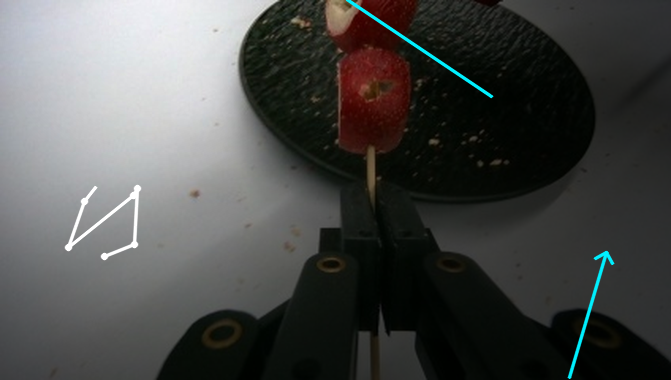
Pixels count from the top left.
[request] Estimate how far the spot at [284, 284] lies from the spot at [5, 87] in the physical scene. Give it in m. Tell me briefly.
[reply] Approximately 0.20 metres.
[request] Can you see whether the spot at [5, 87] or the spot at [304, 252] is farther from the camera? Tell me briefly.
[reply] It would be the spot at [5, 87].
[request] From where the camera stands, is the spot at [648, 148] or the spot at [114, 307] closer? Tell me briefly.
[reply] The spot at [114, 307] is closer to the camera.
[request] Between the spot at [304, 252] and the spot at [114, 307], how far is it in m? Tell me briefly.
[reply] About 0.08 metres, straight-line.
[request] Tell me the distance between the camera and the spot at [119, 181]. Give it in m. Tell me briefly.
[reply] Roughly 0.17 metres.
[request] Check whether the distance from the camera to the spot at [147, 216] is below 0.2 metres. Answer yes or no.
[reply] Yes
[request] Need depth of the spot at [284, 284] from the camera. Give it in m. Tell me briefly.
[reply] It's 0.15 metres away.
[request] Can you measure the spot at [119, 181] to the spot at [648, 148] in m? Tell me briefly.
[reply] Around 0.30 metres.
